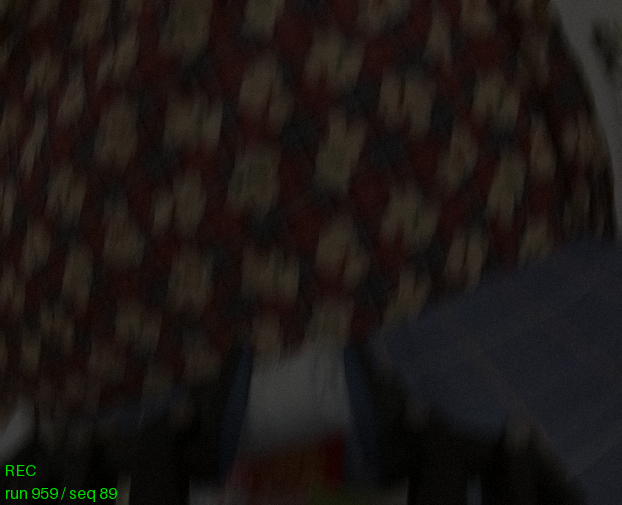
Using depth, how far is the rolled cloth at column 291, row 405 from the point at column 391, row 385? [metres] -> 0.03
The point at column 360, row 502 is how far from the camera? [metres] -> 0.15
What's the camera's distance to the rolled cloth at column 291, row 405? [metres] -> 0.10
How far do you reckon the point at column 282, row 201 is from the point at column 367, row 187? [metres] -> 0.10
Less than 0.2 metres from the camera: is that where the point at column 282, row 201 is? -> no
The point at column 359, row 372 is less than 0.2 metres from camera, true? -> yes
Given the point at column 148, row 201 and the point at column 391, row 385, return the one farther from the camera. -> point at column 148, row 201
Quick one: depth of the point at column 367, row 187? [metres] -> 0.40
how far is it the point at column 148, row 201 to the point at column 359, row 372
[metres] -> 0.37
